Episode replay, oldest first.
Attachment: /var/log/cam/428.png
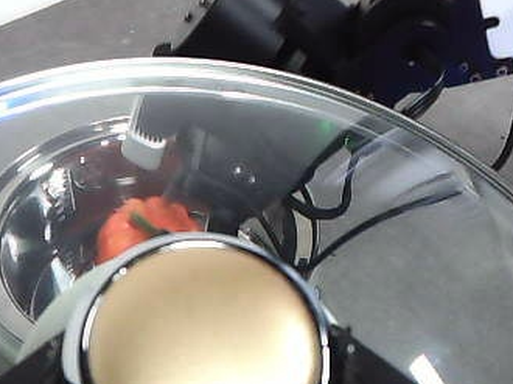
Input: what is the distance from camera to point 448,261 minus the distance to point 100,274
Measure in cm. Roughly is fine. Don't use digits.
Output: Forty-three centimetres
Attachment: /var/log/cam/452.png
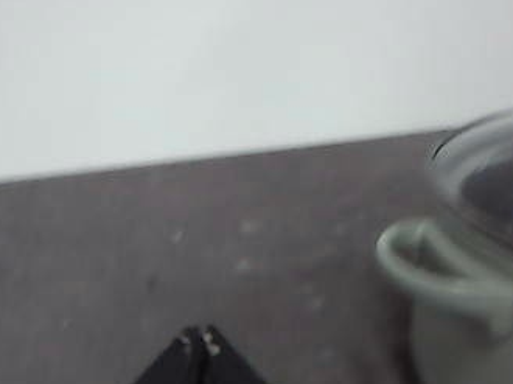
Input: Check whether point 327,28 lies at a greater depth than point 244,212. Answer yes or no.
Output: Yes
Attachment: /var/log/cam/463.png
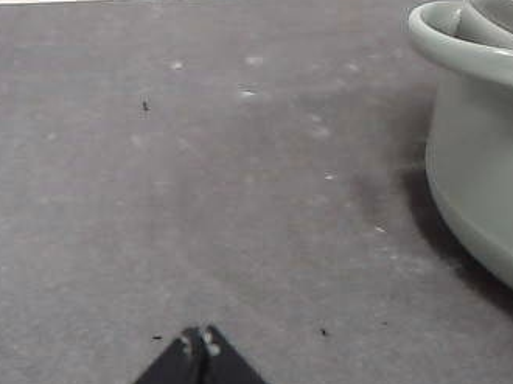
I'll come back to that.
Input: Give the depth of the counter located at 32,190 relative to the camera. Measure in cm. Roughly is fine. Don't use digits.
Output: Forty-one centimetres
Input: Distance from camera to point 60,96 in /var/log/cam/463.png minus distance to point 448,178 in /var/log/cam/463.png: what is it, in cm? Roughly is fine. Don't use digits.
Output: Nineteen centimetres
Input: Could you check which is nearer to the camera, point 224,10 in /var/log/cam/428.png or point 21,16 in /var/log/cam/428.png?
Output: Point 224,10 in /var/log/cam/428.png
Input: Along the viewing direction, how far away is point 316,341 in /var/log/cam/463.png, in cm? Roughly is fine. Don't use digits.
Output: Thirty-one centimetres
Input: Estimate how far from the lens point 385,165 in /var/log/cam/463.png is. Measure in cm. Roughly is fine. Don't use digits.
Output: Forty-four centimetres
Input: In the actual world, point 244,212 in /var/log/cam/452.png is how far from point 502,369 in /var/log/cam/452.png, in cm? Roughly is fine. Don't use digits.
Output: Thirty-eight centimetres
